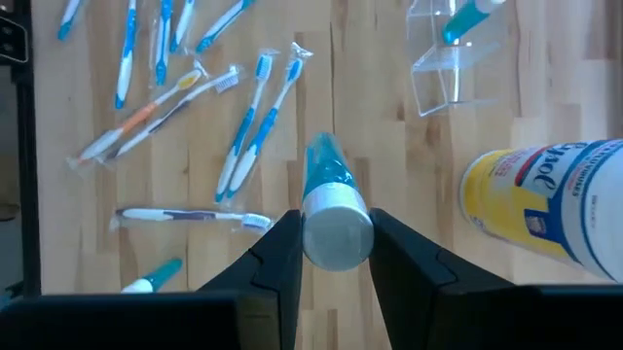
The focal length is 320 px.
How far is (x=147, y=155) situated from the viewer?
0.385 metres

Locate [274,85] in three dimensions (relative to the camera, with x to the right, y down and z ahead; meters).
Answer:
(-0.043, -0.106, 0.385)

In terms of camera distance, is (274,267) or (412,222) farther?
(412,222)

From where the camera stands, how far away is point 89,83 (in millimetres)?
382

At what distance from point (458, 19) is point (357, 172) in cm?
20.4

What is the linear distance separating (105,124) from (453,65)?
432mm

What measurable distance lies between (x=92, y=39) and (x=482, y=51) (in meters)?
0.477

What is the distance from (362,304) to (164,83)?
0.365 meters

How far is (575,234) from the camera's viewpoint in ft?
0.713

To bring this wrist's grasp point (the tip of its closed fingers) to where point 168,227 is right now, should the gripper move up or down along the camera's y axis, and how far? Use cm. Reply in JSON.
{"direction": "down", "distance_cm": 4.8}

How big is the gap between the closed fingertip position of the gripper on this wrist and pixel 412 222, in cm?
30.8

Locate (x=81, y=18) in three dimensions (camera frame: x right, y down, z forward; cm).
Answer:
(-27.8, -18.7, 38.0)

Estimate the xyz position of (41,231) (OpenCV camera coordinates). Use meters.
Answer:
(-0.331, 0.073, 0.385)

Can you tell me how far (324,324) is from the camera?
39.2 centimetres

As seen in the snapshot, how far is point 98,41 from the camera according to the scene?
0.381 metres

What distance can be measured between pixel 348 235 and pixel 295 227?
0.69 inches

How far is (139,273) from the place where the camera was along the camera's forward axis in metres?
0.387

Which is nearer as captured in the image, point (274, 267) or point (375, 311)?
point (274, 267)

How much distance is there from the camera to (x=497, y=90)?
1.275 feet

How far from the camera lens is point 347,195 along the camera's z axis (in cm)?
10.3

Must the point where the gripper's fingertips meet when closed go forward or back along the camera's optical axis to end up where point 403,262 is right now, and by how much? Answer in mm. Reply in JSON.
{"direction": "back", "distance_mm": 35}

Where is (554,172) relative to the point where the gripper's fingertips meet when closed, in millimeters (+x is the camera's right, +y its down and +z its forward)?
(180, -18, 134)

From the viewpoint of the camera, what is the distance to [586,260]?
0.219 metres

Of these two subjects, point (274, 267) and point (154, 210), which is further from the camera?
point (154, 210)

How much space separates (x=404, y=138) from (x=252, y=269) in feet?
1.161
